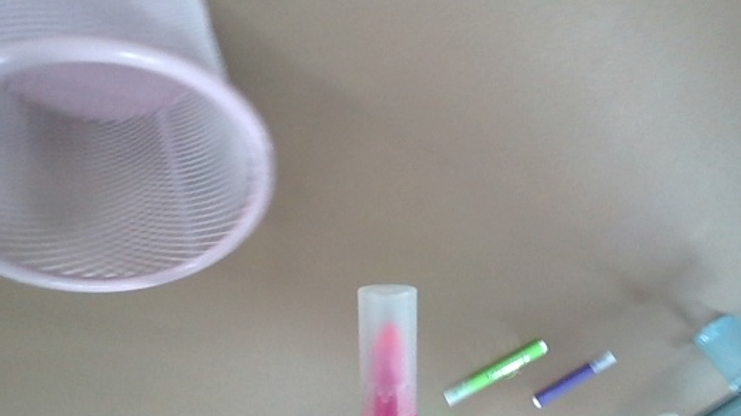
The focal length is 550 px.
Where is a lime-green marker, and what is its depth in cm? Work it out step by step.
Position in the image: (533, 351)
Edge pixels: (446, 401), (546, 344)
Size in pixels = √((546 - 446)² + (401 - 344)²) = 115 px
Actual size ≈ 13.3 cm
Depth = focal length · actual size / size in pixels = 550 · 13.3 / 115 = 63.6 cm
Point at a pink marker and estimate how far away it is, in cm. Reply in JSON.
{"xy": [387, 306], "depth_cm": 14.2}
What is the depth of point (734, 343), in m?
0.883
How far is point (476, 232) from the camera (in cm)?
42.2
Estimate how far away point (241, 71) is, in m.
0.248
